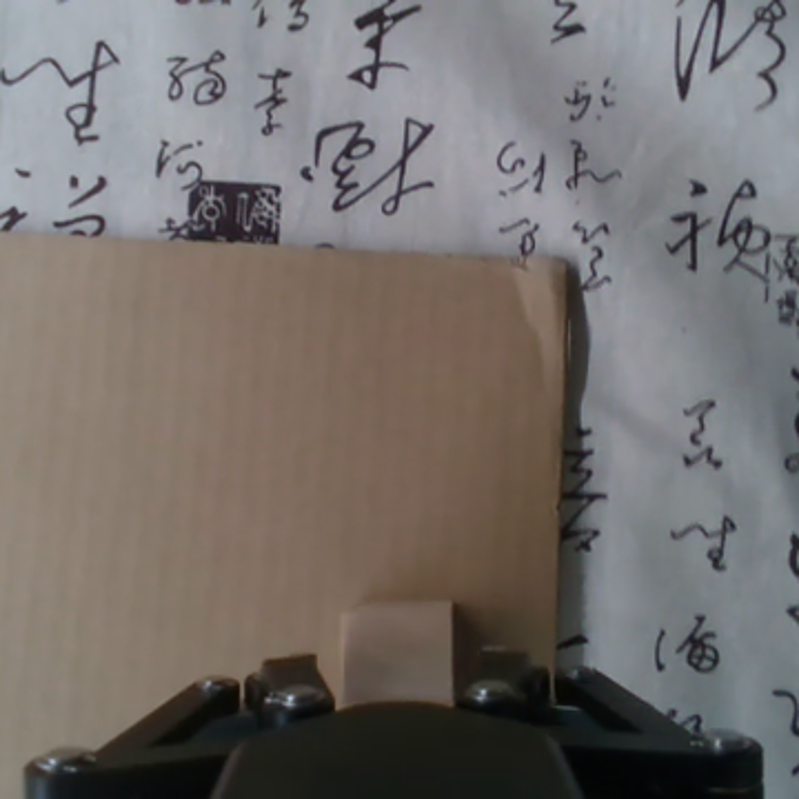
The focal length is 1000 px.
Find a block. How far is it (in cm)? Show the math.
Position in the image: (396, 651)
Endpoints: (341, 655), (452, 652)
Apparent size = √((452 − 341)² + (655 − 652)²) = 111 px
True size ≈ 3.0 cm
Depth = focal length × true size ÷ apparent size = 1000 × 3.0 ÷ 111 = 27.0 cm
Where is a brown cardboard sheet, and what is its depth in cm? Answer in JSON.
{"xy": [140, 444], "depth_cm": 30.8}
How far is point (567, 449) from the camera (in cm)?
30.5
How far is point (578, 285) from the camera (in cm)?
30.7
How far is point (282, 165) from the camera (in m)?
0.321
